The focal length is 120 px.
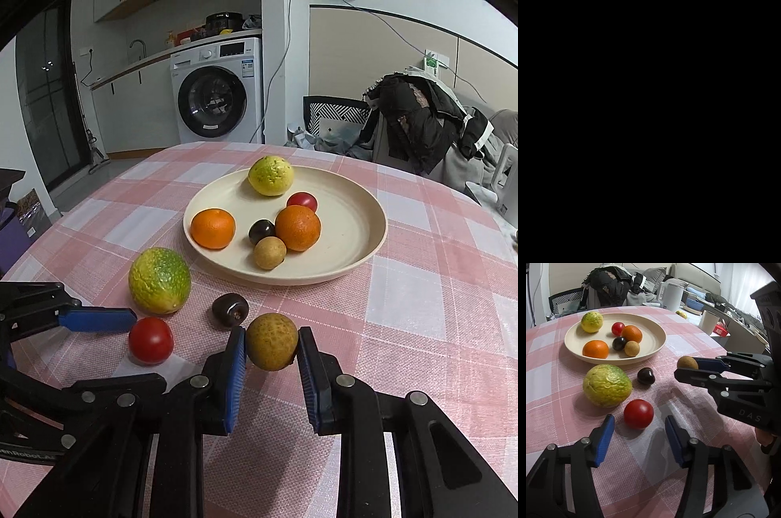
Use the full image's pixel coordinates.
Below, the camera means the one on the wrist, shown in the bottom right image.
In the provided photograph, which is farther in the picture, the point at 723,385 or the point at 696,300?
the point at 696,300

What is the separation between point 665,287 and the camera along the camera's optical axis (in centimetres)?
59.0

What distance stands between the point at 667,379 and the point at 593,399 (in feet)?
0.37

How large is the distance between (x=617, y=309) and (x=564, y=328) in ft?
0.68

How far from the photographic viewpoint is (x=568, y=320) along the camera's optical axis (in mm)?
258

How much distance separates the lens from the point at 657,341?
0.23m

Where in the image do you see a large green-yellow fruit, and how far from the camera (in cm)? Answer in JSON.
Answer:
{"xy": [607, 385], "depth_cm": 10.6}

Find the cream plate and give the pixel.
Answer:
(659, 345)

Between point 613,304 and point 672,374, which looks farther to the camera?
point 613,304

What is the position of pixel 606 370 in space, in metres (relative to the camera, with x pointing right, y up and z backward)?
(-0.045, 0.020, -0.110)

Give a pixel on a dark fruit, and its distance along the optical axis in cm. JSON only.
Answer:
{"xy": [646, 376], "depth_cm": 15.6}

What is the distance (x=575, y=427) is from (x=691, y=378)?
0.14 meters

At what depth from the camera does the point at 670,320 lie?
35.5 centimetres

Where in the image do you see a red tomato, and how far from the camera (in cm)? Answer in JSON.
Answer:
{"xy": [638, 414], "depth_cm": 11.5}

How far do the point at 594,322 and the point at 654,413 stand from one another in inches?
8.09

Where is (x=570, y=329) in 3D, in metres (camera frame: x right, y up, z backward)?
(-0.164, 0.124, -0.178)

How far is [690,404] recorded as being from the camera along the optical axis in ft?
0.55

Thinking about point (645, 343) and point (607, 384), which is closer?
point (607, 384)

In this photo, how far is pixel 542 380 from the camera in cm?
13.0

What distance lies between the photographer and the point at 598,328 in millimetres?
210

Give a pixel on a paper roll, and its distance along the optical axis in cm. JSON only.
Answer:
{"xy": [709, 322], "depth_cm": 52.1}

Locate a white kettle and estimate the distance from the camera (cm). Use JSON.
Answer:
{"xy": [670, 295], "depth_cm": 62.7}

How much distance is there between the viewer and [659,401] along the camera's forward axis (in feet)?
0.52
